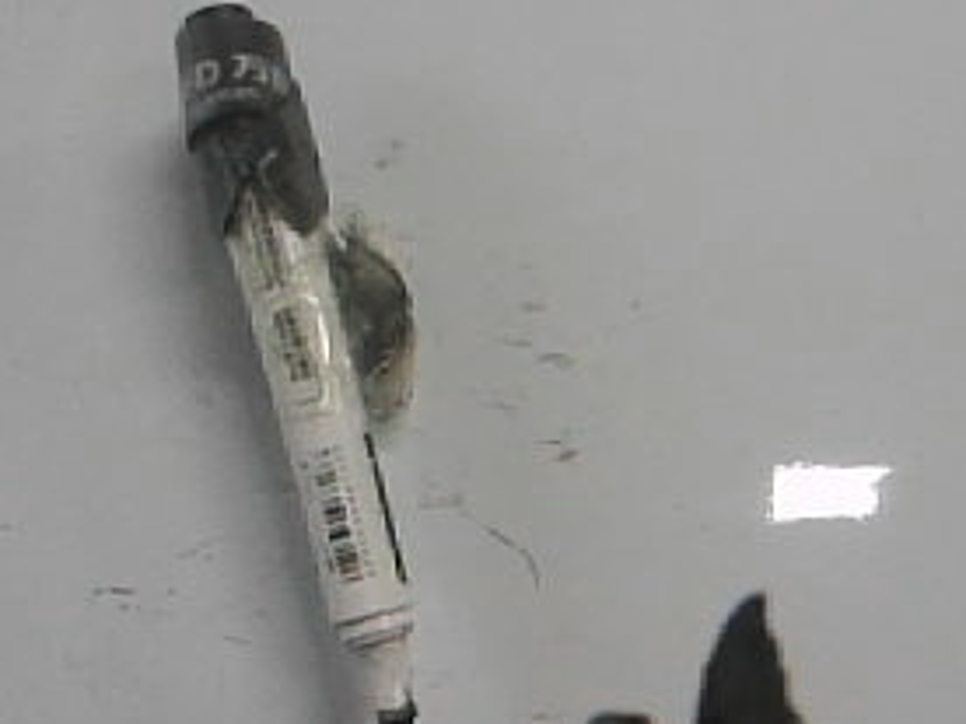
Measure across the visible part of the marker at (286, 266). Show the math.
True size ≈ 13.1 cm
Opposite edges: (213, 9), (416, 719)
Size in pixels = √((416 - 213)² + (719 - 9)²) = 738 px
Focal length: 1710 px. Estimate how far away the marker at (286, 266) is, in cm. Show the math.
Distance = focal length × true size / size in pixels = 1710 × 13.1 / 738 = 30.4 cm
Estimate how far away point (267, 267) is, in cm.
30.0
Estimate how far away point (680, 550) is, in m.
0.326
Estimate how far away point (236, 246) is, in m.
0.302
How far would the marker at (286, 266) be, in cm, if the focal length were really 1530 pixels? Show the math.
Distance = focal length × true size / size in pixels = 1530 × 13.1 / 738 = 27.2 cm
